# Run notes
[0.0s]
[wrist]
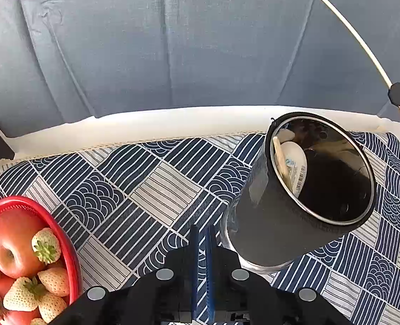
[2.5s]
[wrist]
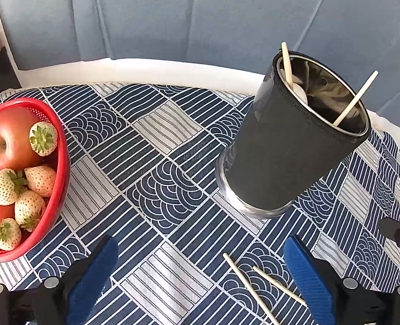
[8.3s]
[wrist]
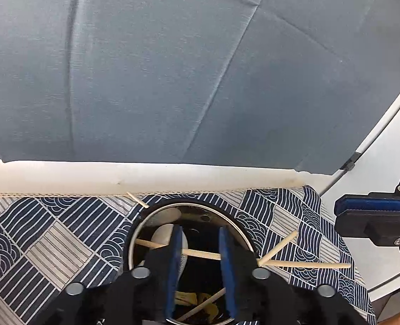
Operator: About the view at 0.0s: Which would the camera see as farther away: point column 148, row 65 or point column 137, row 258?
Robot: Point column 148, row 65 is deeper.
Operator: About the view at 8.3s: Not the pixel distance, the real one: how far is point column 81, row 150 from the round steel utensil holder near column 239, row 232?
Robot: roughly 276 millimetres
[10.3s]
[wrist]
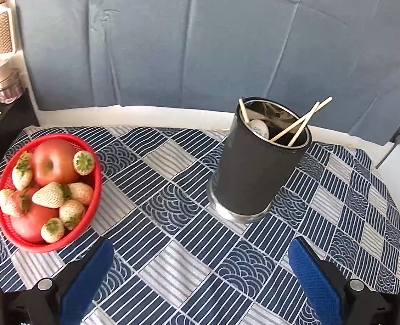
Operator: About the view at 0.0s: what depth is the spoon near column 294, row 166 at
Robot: Close to 187 millimetres.
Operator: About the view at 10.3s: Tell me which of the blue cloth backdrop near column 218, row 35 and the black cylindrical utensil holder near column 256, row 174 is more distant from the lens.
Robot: The blue cloth backdrop is further.
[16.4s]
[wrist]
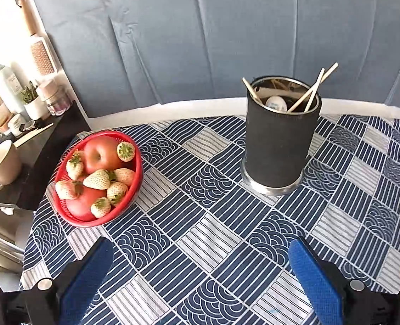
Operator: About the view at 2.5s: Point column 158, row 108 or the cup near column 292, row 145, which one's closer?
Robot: It's the cup near column 292, row 145.
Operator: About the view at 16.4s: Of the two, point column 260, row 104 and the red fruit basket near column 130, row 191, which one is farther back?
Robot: The red fruit basket near column 130, row 191 sits farther back.
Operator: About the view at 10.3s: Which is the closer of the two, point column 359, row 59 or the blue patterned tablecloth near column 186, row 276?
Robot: The blue patterned tablecloth near column 186, row 276 sits closer.
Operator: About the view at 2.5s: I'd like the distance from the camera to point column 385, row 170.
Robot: 363 millimetres from the camera.
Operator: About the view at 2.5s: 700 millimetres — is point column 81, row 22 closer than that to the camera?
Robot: Yes
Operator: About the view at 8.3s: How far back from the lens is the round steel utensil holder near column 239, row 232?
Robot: Somewhere near 170 millimetres.
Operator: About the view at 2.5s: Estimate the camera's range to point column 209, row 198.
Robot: About 258 millimetres from the camera.
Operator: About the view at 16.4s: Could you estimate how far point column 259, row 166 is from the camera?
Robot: Around 328 millimetres.
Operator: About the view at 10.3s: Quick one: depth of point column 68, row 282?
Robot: Estimated at 65 millimetres.
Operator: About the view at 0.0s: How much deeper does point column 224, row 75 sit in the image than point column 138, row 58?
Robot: That's about 48 millimetres.
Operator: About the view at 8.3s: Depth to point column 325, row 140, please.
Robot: That's 494 millimetres.
